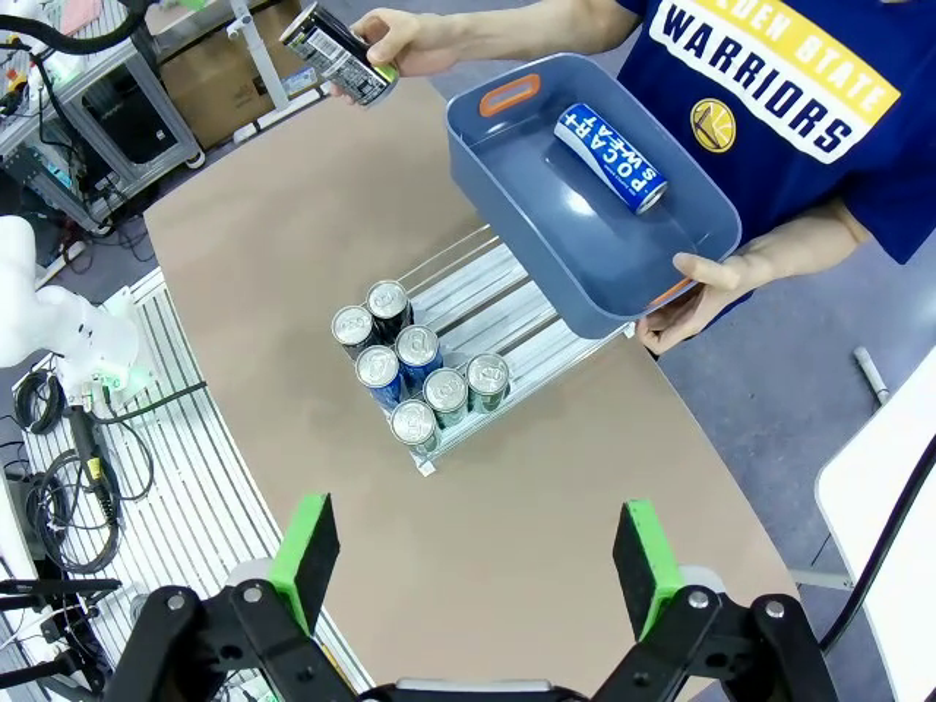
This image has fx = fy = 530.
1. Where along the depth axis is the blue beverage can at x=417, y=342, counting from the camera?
62.1 centimetres
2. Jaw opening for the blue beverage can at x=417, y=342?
4.6 centimetres
